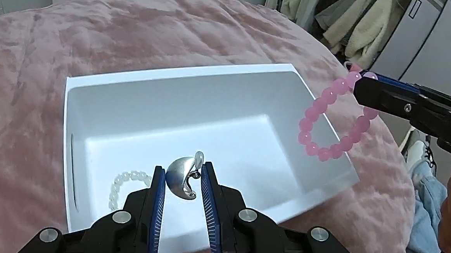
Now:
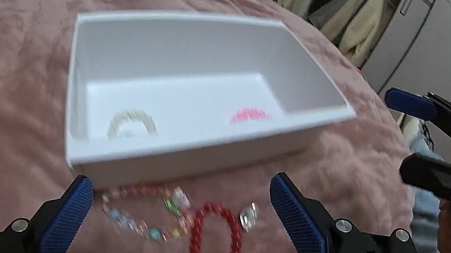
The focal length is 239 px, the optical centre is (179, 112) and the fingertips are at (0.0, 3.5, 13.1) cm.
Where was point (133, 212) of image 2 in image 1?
out of view
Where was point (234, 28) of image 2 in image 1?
[237, 79]
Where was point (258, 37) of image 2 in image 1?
[266, 85]
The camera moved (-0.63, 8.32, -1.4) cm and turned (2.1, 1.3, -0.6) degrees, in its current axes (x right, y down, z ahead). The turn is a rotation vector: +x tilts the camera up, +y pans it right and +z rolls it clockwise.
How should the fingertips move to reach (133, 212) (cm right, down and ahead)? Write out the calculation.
Match in image 1: out of view, so can't triangulate
Estimated depth ≈ 20.9 cm
Right of the camera ≈ -4.3 cm
Down from the camera ≈ 9.5 cm
From the fingertips = (right, down, depth) − fingertips = (-4.3, 9.5, 20.9) − (0.0, 3.5, 13.1) = (-4.3, 6.0, 7.8) cm
Between the fingers? no
